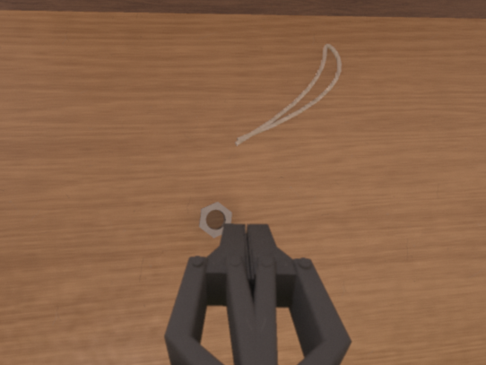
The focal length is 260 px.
Does the hand have to go higher or lower in its camera image to point at point [426, 282]? Answer: down
What's the along-axis gap between the gripper tips and point [392, 206]? Use centimeters. Roughly is fine. Digits only. Answer: 20
Should the hand be moved left or right to match up with the nut? Answer: left
